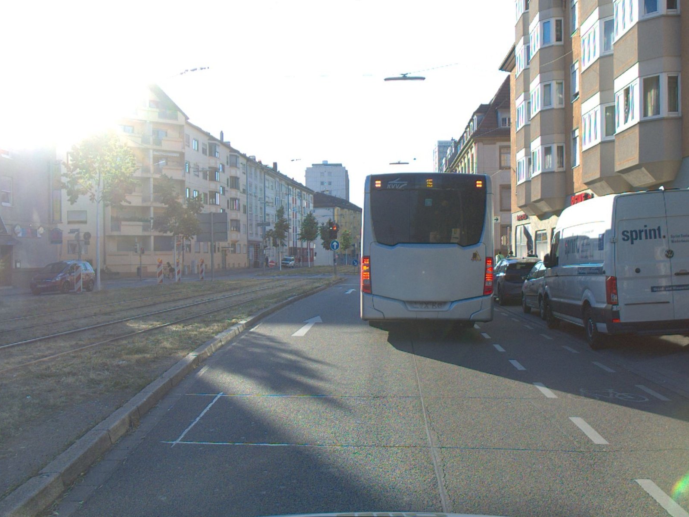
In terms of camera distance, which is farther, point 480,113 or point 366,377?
point 480,113

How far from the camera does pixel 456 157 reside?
7414cm

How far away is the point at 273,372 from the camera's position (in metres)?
9.52

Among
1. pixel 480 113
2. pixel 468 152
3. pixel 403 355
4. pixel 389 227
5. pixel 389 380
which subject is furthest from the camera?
pixel 468 152

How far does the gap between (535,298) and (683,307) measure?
7.82 m

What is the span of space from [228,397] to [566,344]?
7.37 meters

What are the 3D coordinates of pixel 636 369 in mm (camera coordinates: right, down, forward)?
(4208, 1517, 9956)

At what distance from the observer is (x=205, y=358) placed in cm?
1062

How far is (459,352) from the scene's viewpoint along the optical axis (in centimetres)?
1176

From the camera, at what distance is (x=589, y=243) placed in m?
12.3

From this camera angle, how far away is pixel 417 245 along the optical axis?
1288 cm

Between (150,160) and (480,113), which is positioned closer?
(480,113)

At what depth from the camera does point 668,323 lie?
10836 mm

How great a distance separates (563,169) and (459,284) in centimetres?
2118

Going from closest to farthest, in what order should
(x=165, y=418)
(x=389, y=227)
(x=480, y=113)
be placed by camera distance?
(x=165, y=418), (x=389, y=227), (x=480, y=113)

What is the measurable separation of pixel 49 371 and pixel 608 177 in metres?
19.6

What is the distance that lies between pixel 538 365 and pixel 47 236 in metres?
42.2

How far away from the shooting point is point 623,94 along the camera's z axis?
70.3 ft

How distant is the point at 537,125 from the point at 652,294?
23.4 m

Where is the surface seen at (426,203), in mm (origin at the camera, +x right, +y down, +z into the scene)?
(1530, -973, 12853)

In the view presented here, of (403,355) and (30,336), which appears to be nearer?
(403,355)

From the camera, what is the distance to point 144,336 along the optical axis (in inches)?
536

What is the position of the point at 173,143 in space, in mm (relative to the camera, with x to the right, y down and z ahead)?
(-17481, -11269, 71466)
